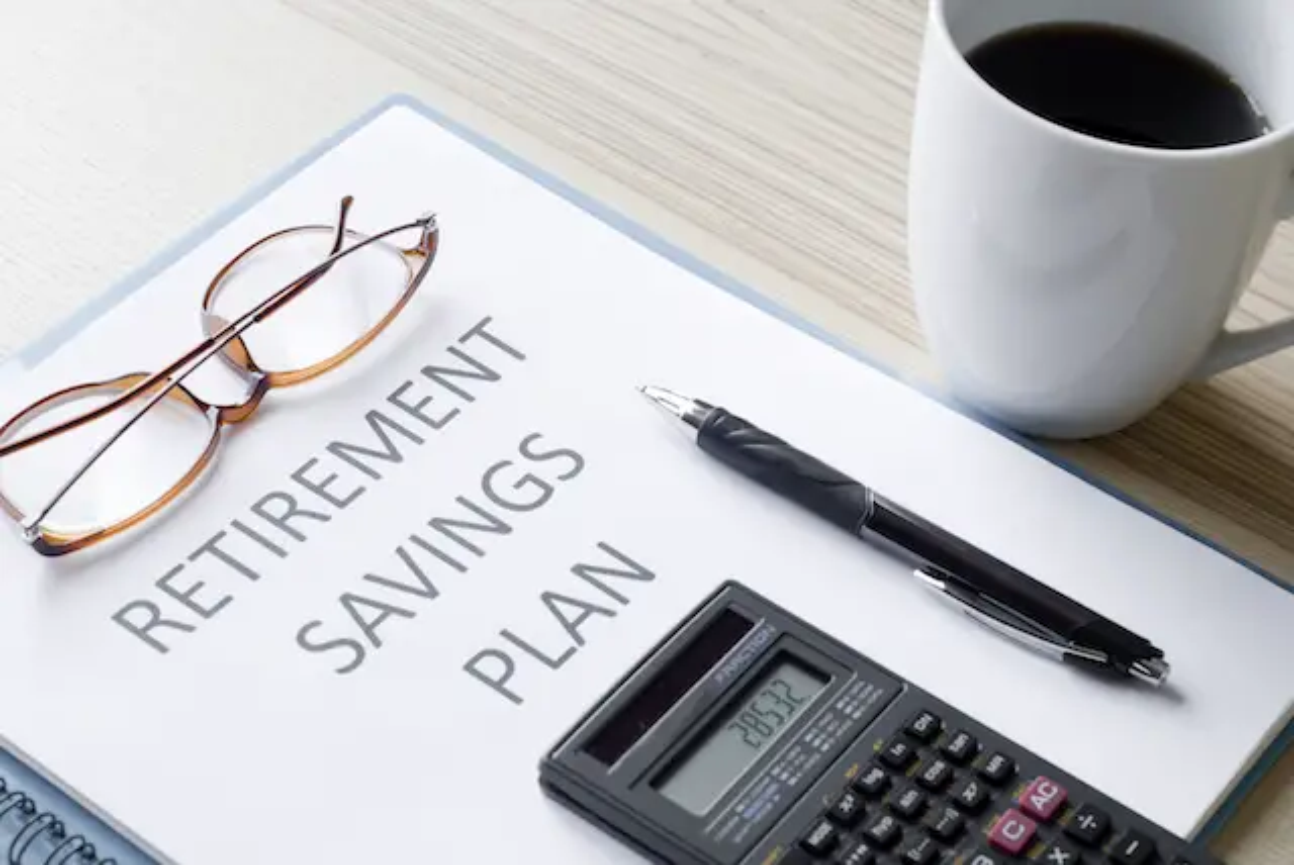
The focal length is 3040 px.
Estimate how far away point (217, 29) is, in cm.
78.8
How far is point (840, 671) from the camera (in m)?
0.63
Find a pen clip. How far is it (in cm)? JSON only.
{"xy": [1009, 621], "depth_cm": 64.4}
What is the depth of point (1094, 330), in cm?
65.7
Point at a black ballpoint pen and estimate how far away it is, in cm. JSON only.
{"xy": [922, 548], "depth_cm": 65.4}
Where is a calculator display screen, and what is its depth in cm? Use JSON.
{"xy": [741, 734], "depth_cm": 62.1}
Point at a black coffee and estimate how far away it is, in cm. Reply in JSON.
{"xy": [1121, 85], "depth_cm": 67.5}
